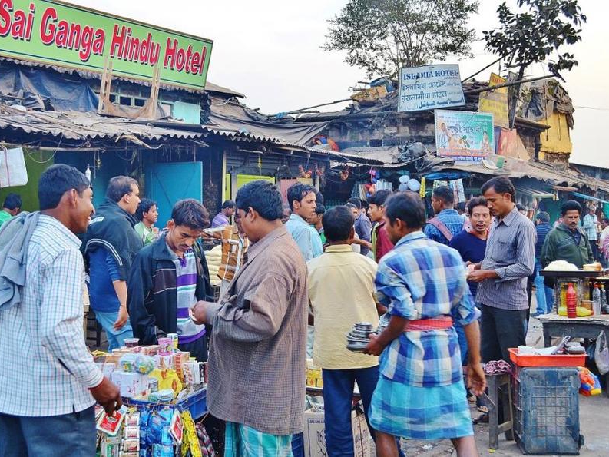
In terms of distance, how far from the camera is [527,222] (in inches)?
224

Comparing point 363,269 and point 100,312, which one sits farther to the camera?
point 100,312

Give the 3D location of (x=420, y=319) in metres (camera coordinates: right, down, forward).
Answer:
(0.64, 0.50, 3.45)

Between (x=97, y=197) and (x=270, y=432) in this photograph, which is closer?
(x=270, y=432)

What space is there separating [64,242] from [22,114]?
8949 millimetres

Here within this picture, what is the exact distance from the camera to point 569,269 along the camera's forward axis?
692cm

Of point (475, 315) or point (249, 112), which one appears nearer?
point (475, 315)

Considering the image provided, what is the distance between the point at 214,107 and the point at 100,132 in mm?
10475

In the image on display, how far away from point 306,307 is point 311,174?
39.2ft

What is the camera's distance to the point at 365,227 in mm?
10265

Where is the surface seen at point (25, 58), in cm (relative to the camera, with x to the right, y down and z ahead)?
(-582, -354, 1309)

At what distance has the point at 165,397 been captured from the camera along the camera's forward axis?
382 centimetres

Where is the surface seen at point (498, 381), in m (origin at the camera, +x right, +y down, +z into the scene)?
(1.68, 1.32, 5.45)

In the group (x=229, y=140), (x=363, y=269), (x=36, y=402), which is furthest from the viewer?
(x=229, y=140)

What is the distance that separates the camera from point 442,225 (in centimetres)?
685

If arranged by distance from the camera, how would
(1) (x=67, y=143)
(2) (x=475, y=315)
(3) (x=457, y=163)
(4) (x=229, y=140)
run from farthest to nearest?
(3) (x=457, y=163), (4) (x=229, y=140), (1) (x=67, y=143), (2) (x=475, y=315)

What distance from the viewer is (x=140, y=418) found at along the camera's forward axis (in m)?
3.77

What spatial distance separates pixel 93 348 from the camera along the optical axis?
8.66m

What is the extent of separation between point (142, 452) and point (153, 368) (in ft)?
1.63

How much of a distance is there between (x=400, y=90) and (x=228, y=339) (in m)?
18.4

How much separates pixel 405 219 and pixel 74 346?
188 centimetres

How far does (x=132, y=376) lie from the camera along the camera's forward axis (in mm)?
3850

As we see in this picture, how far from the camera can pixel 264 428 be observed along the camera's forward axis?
3210 millimetres
